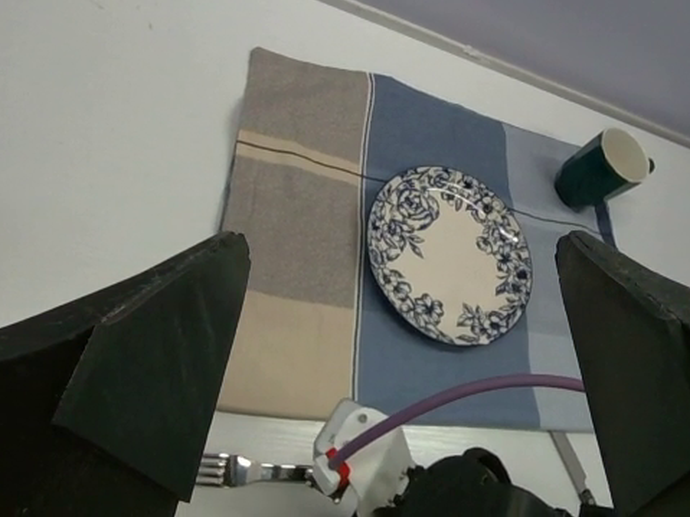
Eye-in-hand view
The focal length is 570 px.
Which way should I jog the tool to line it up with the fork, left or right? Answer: Left for the fork.
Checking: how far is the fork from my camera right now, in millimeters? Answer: It's 450 millimeters away.
